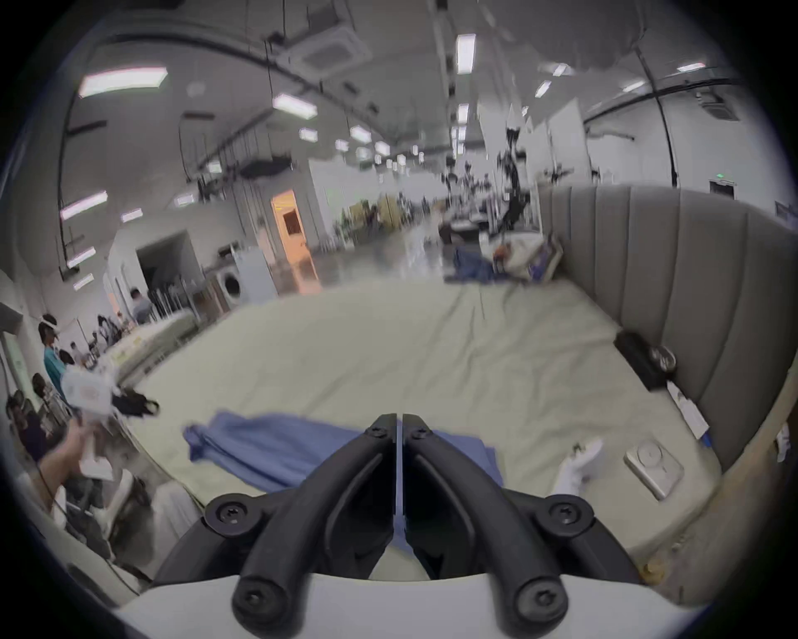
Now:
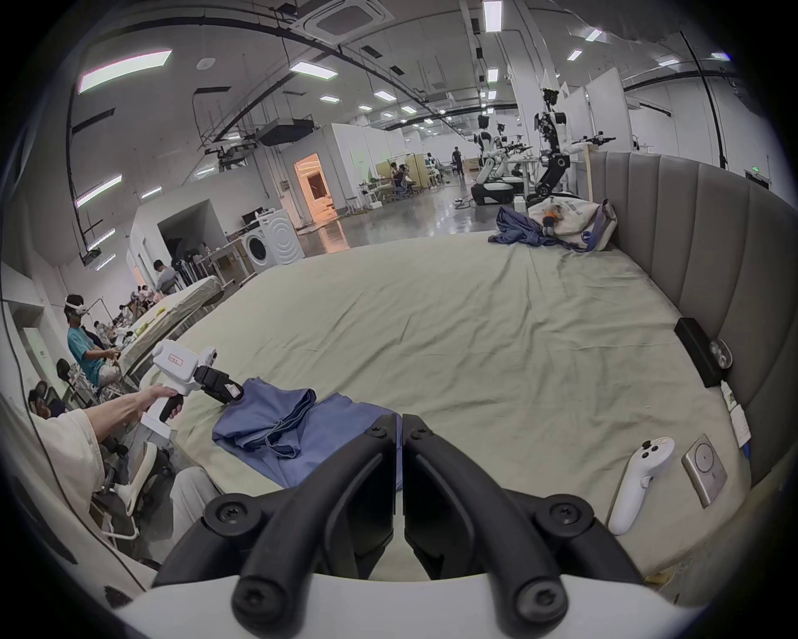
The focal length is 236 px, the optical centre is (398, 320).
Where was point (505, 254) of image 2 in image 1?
[456, 291]
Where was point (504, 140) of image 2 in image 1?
[471, 179]
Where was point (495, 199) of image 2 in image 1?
[461, 238]
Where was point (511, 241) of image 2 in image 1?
[464, 278]
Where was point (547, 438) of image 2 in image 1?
[479, 446]
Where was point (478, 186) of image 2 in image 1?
[445, 226]
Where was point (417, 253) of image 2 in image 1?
[379, 293]
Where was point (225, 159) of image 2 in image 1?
[205, 190]
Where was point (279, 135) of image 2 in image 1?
[258, 169]
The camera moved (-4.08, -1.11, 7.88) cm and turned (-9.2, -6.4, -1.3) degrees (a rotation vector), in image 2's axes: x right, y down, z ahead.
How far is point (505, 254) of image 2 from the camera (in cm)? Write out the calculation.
Match in image 1: (456, 291)
Lens distortion: too large to triangulate
Estimated depth ≈ 72.0 cm
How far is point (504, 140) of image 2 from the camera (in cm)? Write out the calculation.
Match in image 1: (471, 179)
Lens distortion: too large to triangulate
Estimated depth ≈ 320.3 cm
